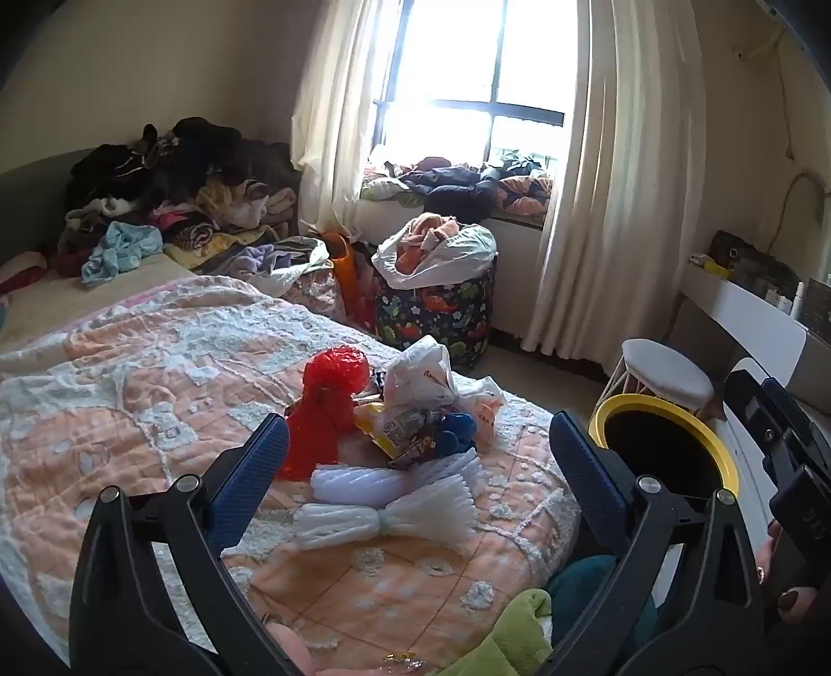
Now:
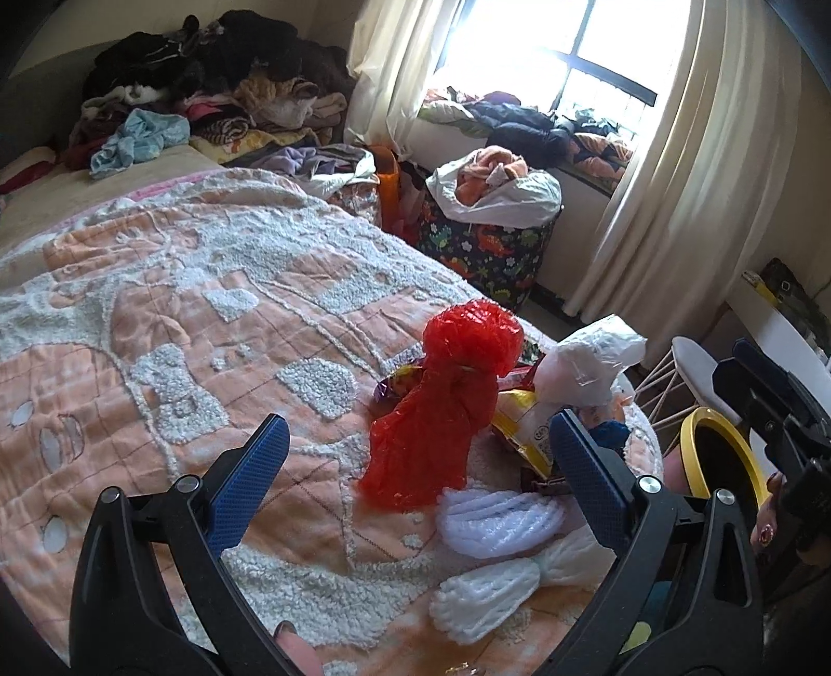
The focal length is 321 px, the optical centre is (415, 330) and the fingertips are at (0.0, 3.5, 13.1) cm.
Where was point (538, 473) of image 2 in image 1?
[388, 455]
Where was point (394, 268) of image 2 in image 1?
[313, 339]
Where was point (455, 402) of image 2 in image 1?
[321, 411]
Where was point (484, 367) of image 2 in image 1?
[335, 386]
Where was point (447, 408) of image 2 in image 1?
[316, 416]
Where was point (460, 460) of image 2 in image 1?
[330, 448]
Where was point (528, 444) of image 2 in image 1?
[380, 436]
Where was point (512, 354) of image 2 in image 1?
[354, 377]
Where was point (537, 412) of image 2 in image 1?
[385, 413]
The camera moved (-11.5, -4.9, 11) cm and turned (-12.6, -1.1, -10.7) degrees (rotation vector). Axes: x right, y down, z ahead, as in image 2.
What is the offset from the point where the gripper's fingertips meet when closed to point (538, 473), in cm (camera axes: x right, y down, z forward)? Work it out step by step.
Match in image 1: (388, 455)
Lens distortion: too large to triangulate
Depth by eye ≈ 18.5 cm
Right of the camera ≈ 8.2 cm
Down from the camera ≈ 9.4 cm
From the fingertips = (right, down, depth) − fingertips = (8.2, 9.4, 18.5) − (0.0, 3.5, 13.1) = (8.2, 5.9, 5.4) cm
Between the fingers? no
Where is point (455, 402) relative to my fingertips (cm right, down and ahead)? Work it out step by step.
Match in image 1: (321, 411)
Lens distortion: too large to triangulate
Depth by eye ≈ 18.5 cm
Right of the camera = (x − centre x) × depth / focal length = (455 − 415) × 18.5 / 321 = 2.3 cm
Down from the camera = (y − centre y) × depth / focal length = (402 − 330) × 18.5 / 321 = 4.1 cm
From the fingertips = (right, down, depth) − fingertips = (2.3, 4.1, 18.5) − (0.0, 3.5, 13.1) = (2.3, 0.6, 5.4) cm
Between the fingers? no
